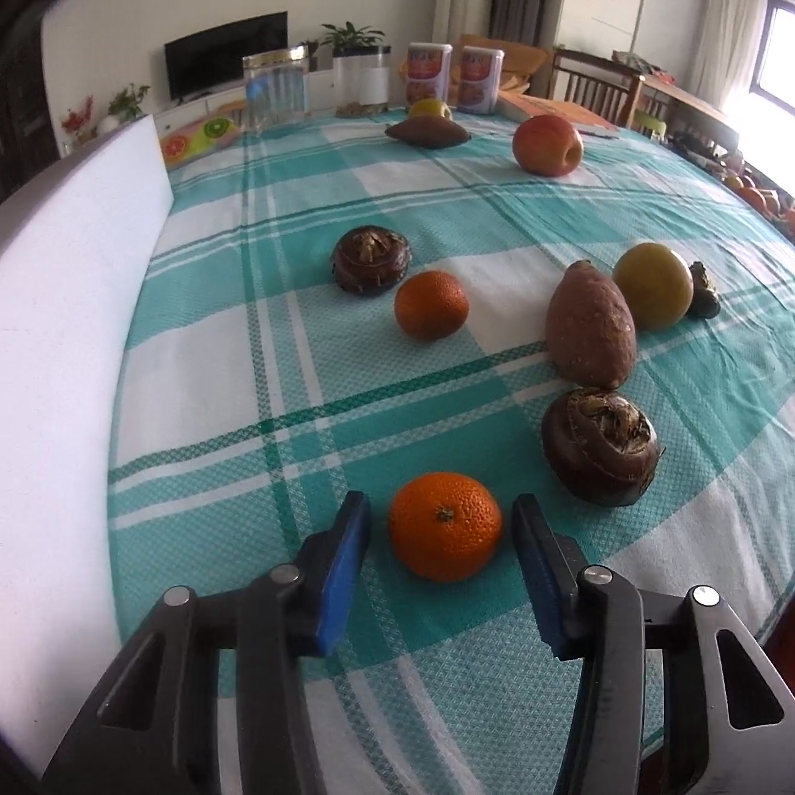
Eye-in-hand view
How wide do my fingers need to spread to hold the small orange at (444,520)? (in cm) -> About 3.3cm
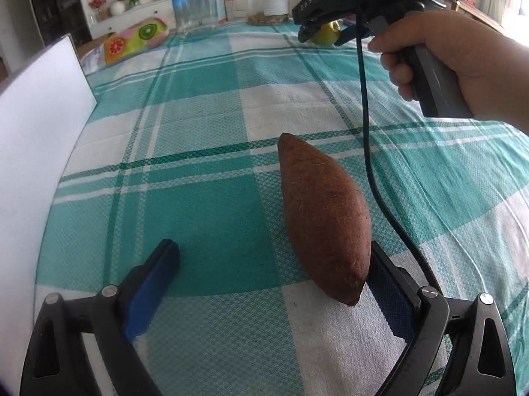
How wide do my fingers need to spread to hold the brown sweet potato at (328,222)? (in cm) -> About 3.6cm
